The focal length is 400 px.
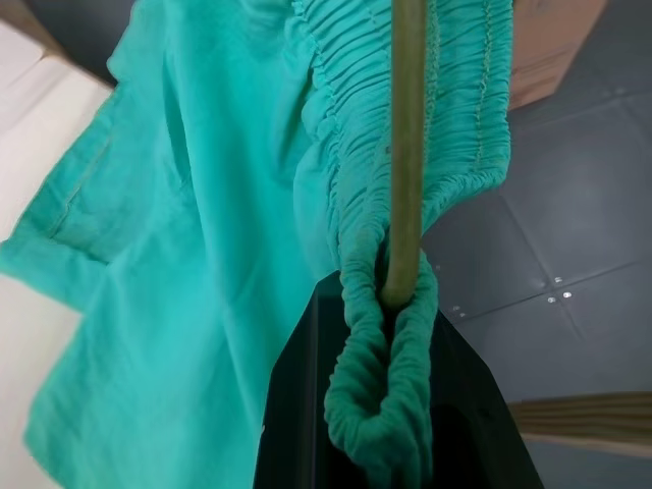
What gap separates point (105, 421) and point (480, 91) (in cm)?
22.8

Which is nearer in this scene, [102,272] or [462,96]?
[462,96]

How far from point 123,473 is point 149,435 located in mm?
26

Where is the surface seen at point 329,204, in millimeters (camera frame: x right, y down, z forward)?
(2, -11, 111)

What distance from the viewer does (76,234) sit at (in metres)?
0.25

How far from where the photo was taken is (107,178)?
24.2cm

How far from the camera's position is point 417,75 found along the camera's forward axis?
2.13 inches

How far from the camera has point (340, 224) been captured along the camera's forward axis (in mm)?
90

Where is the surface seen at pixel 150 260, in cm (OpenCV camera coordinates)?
(-9.2, 0.9, 21.6)

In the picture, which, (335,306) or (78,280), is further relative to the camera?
(78,280)

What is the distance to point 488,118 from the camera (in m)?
0.10

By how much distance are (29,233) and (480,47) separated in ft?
0.91

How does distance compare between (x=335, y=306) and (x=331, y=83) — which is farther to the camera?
(x=331, y=83)

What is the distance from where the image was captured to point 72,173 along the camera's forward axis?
252 mm

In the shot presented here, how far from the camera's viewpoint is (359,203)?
0.288 ft

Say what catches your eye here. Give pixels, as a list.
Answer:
- thin wire hanger (405, 152)

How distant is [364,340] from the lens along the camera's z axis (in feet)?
0.20

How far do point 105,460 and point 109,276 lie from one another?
0.10 metres
